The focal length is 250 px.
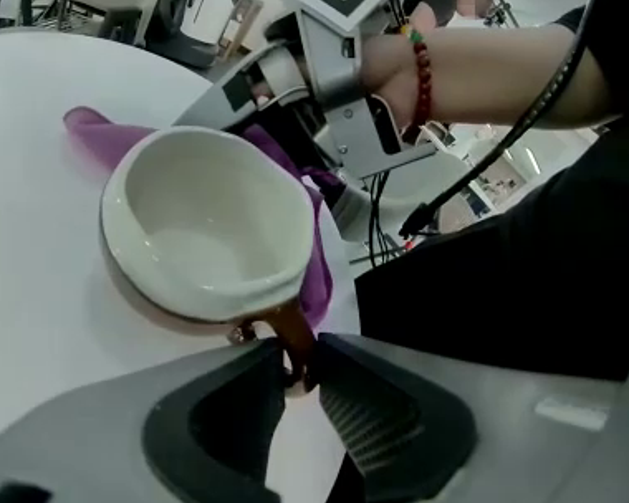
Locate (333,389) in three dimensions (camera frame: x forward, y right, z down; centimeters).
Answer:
(10.5, 0.9, 6.1)

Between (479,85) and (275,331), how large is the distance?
19.3 cm

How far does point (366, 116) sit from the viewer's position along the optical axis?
0.431ft

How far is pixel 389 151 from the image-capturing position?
14.7cm

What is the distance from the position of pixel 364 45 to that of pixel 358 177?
8.3 centimetres

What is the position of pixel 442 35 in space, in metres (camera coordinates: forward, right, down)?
(0.117, 0.088, -0.136)

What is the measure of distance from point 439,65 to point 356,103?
2.59 inches

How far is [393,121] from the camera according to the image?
0.141 m

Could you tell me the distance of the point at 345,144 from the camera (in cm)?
14.2

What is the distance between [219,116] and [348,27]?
0.092 metres

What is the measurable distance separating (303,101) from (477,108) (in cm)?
12.1

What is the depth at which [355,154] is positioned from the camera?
145 mm

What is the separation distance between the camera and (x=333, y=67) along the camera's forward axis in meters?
0.108

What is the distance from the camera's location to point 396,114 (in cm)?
14.3

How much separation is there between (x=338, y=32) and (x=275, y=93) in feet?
0.166

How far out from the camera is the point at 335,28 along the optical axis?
3.82 inches

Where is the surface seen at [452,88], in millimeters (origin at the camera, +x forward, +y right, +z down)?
(132, 94, -103)

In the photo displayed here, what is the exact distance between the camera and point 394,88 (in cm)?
13.5
